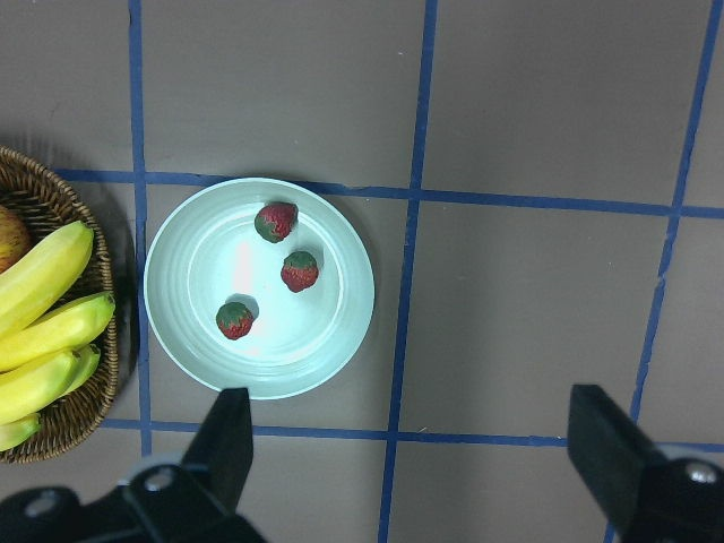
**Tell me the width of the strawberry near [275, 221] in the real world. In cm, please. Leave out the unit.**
3.7

